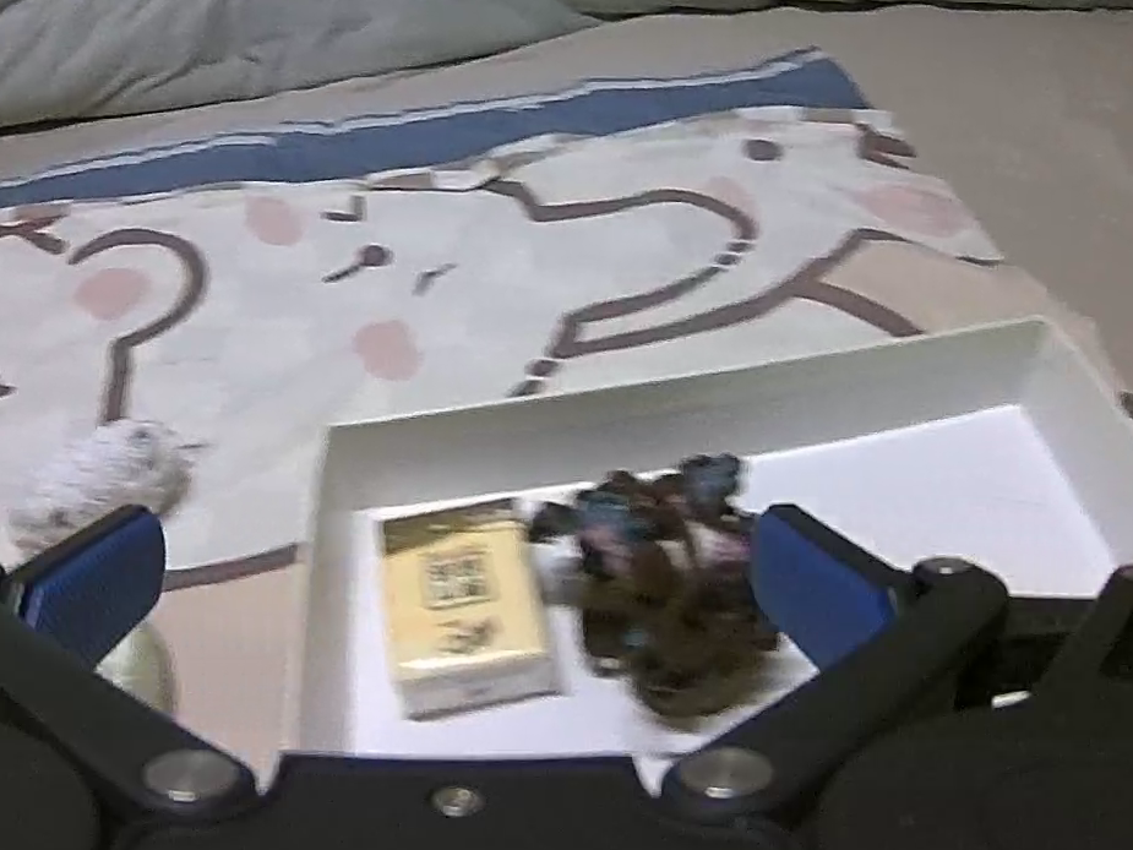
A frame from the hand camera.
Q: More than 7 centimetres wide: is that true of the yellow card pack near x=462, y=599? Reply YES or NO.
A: NO
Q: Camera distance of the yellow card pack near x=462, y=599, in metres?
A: ~0.302 metres
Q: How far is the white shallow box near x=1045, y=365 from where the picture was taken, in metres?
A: ~0.341 metres
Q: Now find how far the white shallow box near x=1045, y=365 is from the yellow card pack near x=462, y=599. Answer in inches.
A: ~10.5 inches
